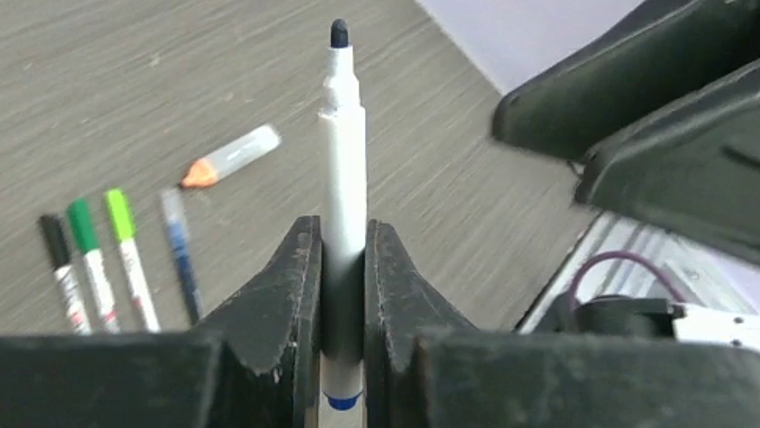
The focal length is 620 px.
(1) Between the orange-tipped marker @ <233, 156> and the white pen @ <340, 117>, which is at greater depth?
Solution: The orange-tipped marker
